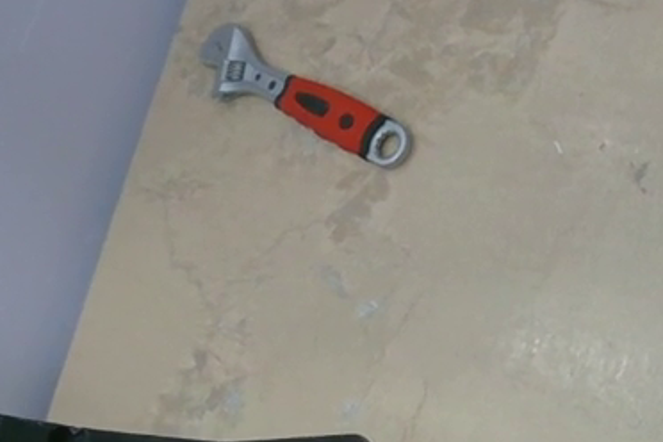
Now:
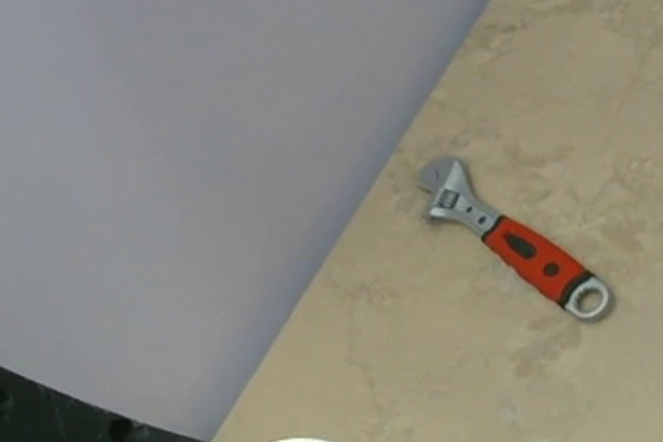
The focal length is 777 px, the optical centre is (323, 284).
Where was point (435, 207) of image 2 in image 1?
[224, 82]
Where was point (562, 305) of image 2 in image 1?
[364, 156]
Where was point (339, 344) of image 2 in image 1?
[160, 251]
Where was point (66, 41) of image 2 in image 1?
out of view
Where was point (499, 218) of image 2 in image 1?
[288, 79]
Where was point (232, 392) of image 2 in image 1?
[68, 327]
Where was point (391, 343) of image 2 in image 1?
[209, 236]
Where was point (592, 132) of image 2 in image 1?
out of view
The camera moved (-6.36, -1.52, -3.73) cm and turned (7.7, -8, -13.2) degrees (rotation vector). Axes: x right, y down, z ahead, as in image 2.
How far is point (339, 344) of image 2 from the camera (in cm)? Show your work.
Match in image 1: (160, 251)
Lens distortion: small
Without the rotation = (160, 251) rotated by (-7.7, 8, 13.2) degrees = (270, 331)
Parallax in x = 270 - 339 = -69 px
Pixels from centre = 270 - 323 = -53 px
Depth = (focal length * move right - pixels from centre * move ahead) / parallax = (777 * (-6.36) - (-53) * (-3.73)) / (-69) = (-4941.72 - 197.69) / (-69) = -5139.41 / (-69) = 74.5 cm
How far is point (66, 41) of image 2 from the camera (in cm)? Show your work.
Match in image 1: out of view, so can't triangulate
Depth ~ 63.0 cm
